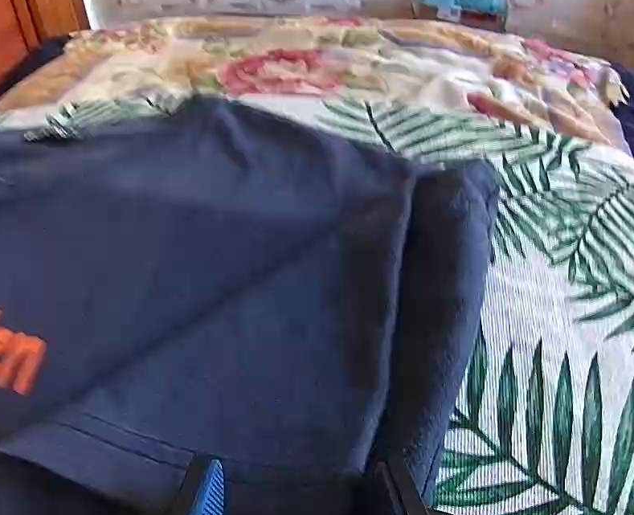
how far away is the point at [193, 345] from the camera in this shot
Options: 16.2 cm | 11.4 cm
Answer: 16.2 cm
For this image, is the point at [63, 288] less than 30 cm away from the camera?
Options: Yes | No
Answer: Yes
Along the viewing direction, how far away is the point at [510, 24]?
Options: 163.7 cm | 317.7 cm
Answer: 163.7 cm
Give me the depth of the point at [292, 443].
Options: 25.5 cm | 6.9 cm | 13.3 cm
Answer: 13.3 cm
I'm trying to tell which is farther from the camera, the point at [369, 315] or the point at [387, 36].
Options: the point at [387, 36] | the point at [369, 315]
Answer: the point at [387, 36]
Depth of the point at [317, 150] from the viewer?
Options: 49.1 cm | 23.3 cm
Answer: 23.3 cm
how far apart the point at [63, 288] and the point at [369, 315]
Options: 2.7 cm | 12.5 cm | 5.8 cm
Answer: 12.5 cm
I want to know how far the point at [510, 24] is from the point at [317, 150].
Options: 176.7 cm | 261.6 cm | 119.4 cm
Answer: 176.7 cm
